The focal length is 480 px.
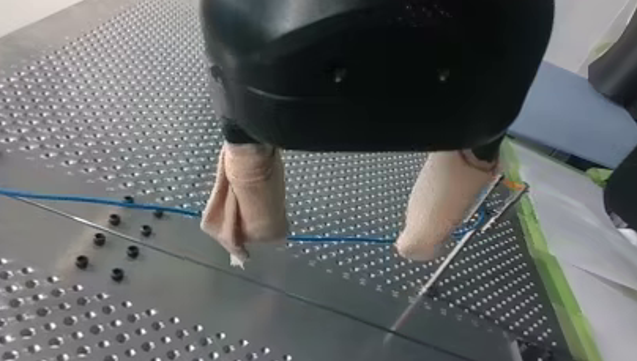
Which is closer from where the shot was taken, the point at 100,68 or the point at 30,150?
the point at 30,150

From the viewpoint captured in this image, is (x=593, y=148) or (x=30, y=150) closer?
(x=30, y=150)

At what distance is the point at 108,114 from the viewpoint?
579 mm

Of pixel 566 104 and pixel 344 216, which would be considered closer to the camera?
pixel 344 216

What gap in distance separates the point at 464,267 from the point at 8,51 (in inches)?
24.96

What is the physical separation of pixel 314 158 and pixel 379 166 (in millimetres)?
116

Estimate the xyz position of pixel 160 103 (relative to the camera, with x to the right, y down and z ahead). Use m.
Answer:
(-0.210, -0.102, 0.641)

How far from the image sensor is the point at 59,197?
1.442ft

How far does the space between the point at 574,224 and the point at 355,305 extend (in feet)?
1.91

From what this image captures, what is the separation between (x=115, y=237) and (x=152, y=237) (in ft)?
0.10

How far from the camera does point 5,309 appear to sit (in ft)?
1.13

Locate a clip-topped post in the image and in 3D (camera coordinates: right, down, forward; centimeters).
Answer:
[499, 194], at (31.6, 2.5, 83.8)

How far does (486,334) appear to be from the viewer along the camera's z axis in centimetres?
53.0

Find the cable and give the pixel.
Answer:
[93, 200]

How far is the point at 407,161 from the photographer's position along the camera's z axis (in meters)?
0.80

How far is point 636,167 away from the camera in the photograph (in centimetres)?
102.1

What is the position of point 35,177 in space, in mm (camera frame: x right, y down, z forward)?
(-266, -3, 455)

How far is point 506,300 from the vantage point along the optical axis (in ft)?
1.96

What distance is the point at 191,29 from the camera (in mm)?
877
